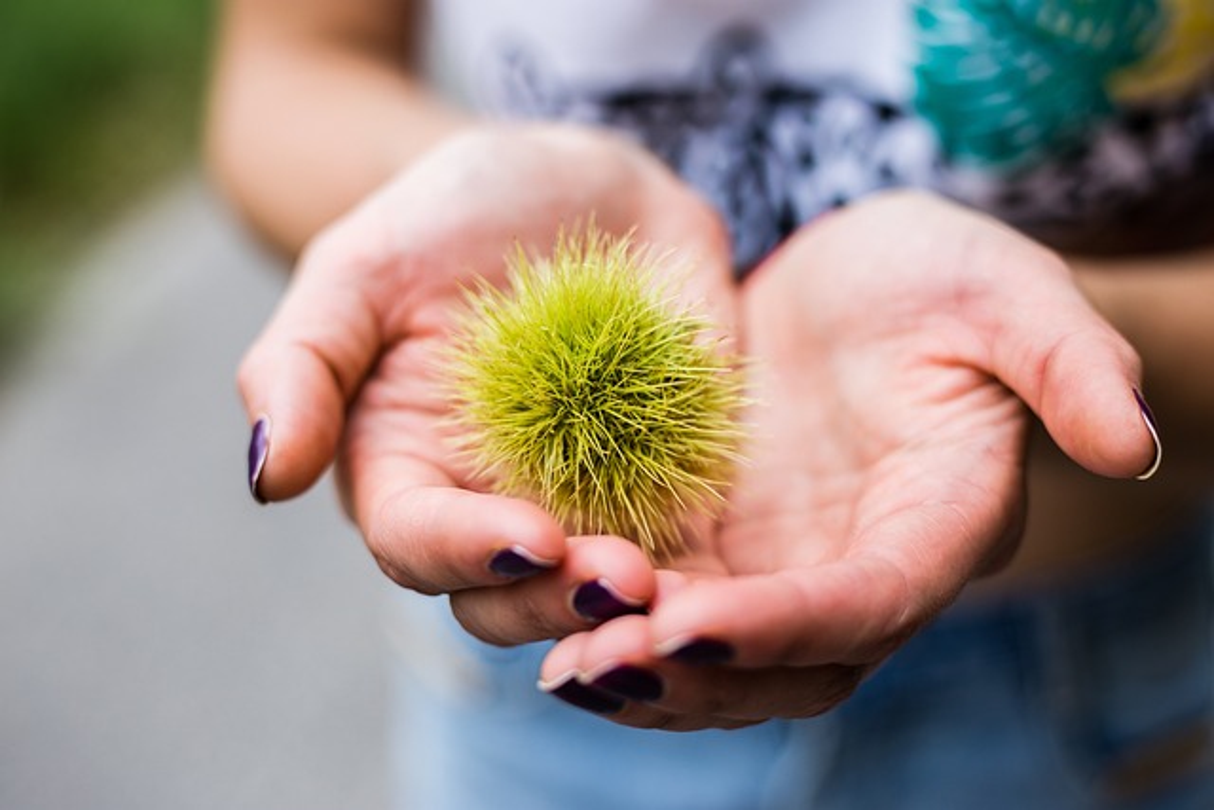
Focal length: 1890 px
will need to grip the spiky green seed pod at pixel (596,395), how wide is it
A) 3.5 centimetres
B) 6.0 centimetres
B) 6.0 centimetres
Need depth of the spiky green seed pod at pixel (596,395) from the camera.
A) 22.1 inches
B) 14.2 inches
B) 14.2 inches
